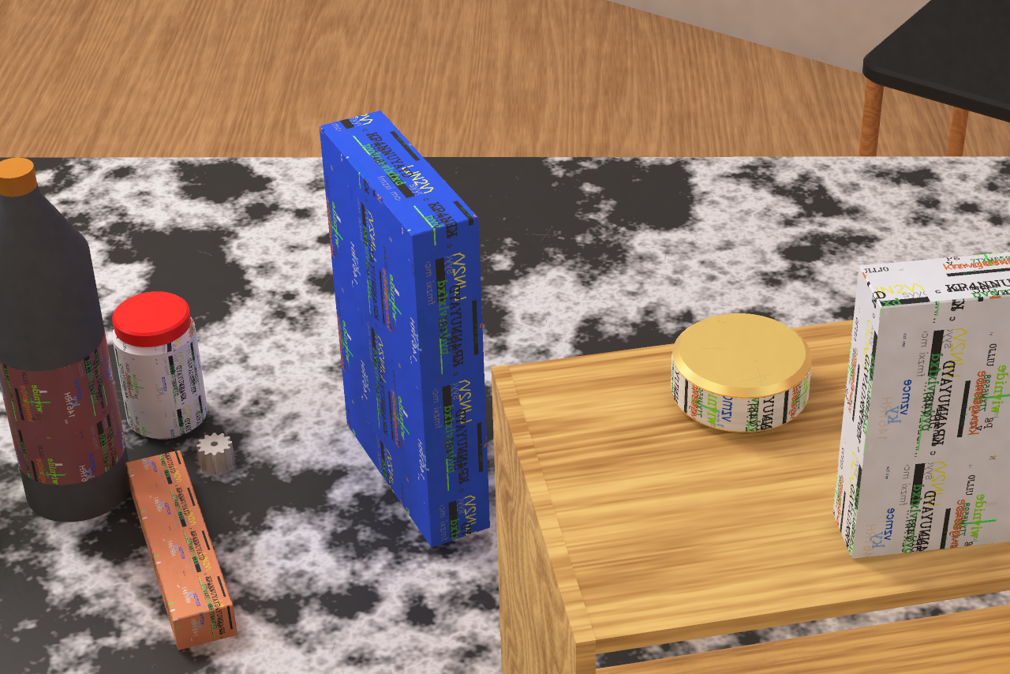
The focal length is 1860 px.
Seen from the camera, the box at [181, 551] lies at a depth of 145 cm.
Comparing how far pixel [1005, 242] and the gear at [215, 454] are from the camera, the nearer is the gear at [215, 454].
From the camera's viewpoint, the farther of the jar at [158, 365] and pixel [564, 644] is the jar at [158, 365].
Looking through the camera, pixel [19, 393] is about 145 cm away.
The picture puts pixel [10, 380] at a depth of 145 cm.
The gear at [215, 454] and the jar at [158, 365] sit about 9 cm from each other.
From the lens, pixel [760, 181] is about 193 cm away.
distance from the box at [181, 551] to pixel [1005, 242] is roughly 88 cm
